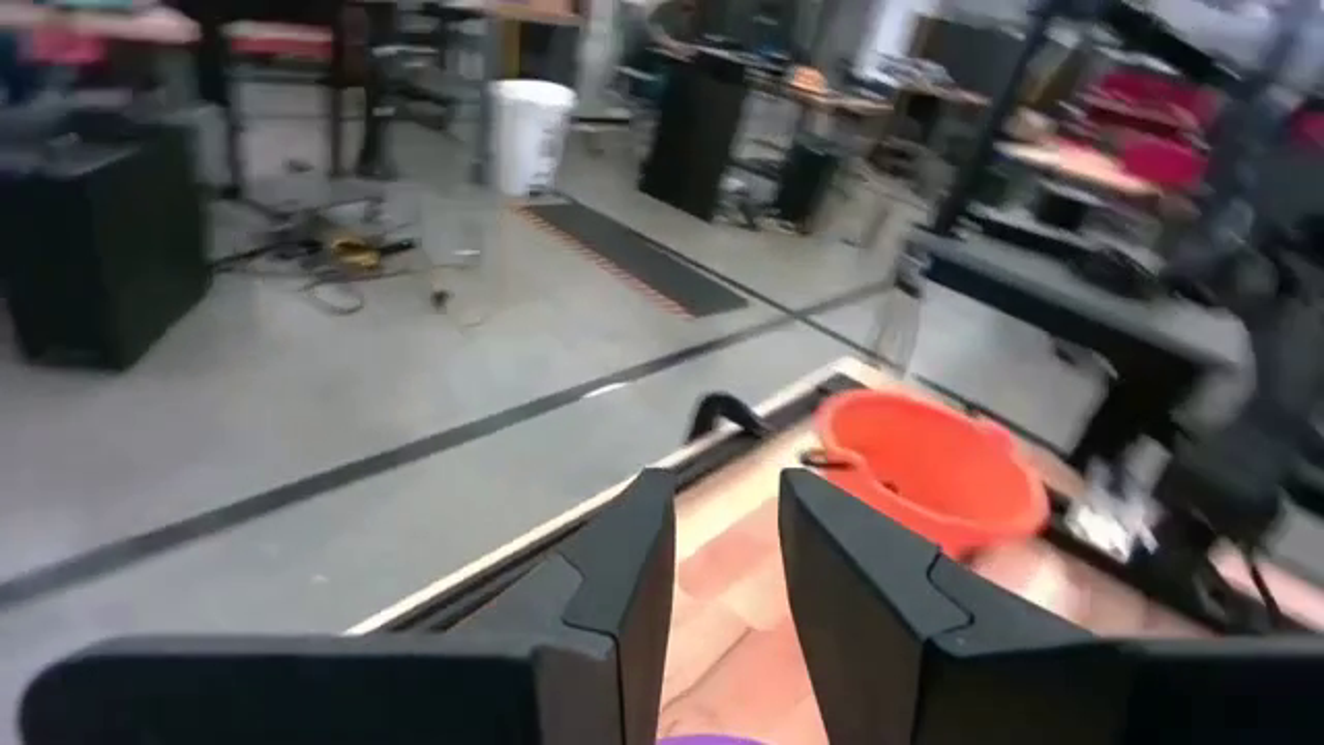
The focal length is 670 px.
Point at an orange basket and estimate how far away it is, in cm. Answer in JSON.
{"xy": [921, 462], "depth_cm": 56.4}
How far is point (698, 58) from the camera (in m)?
4.18
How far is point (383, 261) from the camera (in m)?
2.88
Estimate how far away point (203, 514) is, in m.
1.53
